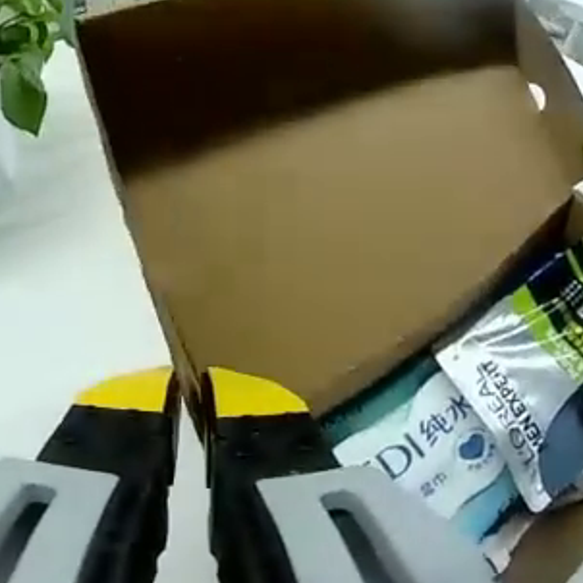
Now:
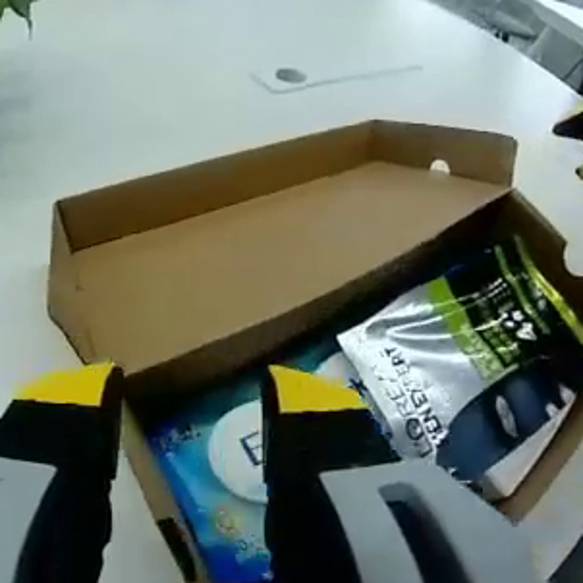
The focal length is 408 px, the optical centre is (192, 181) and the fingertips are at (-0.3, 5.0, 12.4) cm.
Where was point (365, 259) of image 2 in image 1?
[460, 277]
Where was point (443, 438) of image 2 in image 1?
[542, 443]
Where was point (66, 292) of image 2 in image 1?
[162, 317]
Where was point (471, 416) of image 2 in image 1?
[566, 418]
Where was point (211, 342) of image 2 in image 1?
[330, 377]
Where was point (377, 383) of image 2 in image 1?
[478, 398]
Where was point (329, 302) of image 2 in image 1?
[431, 327]
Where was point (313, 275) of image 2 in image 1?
[414, 298]
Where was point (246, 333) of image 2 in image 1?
[360, 366]
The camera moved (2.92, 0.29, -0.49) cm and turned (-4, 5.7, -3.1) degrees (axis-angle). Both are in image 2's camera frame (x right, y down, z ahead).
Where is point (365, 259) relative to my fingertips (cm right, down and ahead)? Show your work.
Match in image 1: (460, 277)
Lens distortion: too large to triangulate
Depth ≈ 19.9 cm
Right of the camera ≈ 9.2 cm
Down from the camera ≈ 4.1 cm
From the fingertips = (right, down, depth) - fingertips = (9.2, 4.1, 19.9) - (-0.3, 5.0, 12.4) = (9.5, -0.9, 7.5) cm
Would closing now pinch that exact spot? no
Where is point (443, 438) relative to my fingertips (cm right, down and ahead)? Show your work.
Match in image 1: (542, 443)
Lens distortion: too large to triangulate
Depth ≈ 13.9 cm
Right of the camera ≈ 12.1 cm
Down from the camera ≈ 12.4 cm
From the fingertips = (right, down, depth) - fingertips = (12.1, 12.4, 13.9) - (-0.3, 5.0, 12.4) = (12.4, 7.4, 1.5) cm
Would closing now pinch that exact spot? no
